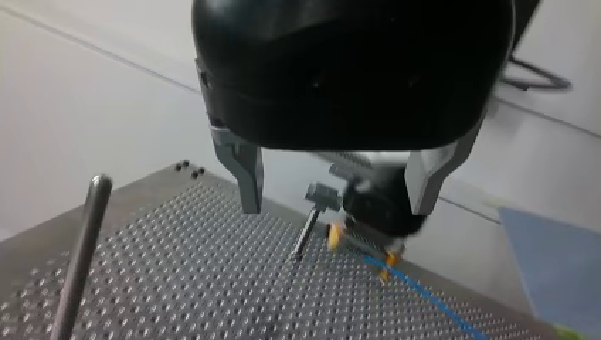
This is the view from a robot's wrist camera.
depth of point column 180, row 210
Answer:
roughly 588 millimetres
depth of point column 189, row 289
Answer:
roughly 440 millimetres
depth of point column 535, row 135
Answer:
roughly 1290 millimetres
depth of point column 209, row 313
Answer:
roughly 421 millimetres
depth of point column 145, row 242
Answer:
roughly 486 millimetres
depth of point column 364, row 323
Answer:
roughly 510 millimetres
